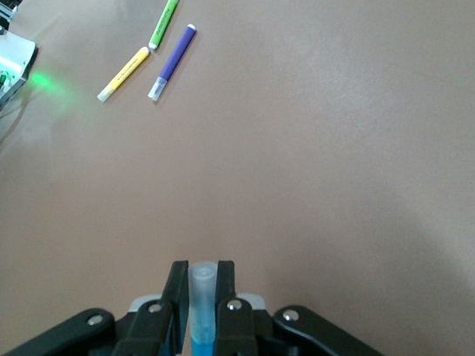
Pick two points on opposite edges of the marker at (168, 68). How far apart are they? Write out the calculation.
Physical size ≈ 13.1 cm
Opposite edges: (152, 98), (193, 25)
Apparent size = sqrt((193 - 152)^2 + (98 - 25)^2) = 84 px
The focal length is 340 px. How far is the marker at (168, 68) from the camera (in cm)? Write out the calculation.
Depth = focal length * physical size / apparent size = 340 * 13.1 / 84 = 53.0 cm
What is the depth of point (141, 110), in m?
0.544
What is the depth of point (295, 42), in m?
0.396
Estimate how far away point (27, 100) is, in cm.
92.1
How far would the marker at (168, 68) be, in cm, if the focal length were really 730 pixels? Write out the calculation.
Depth = focal length * physical size / apparent size = 730 * 13.1 / 84 = 113.8 cm
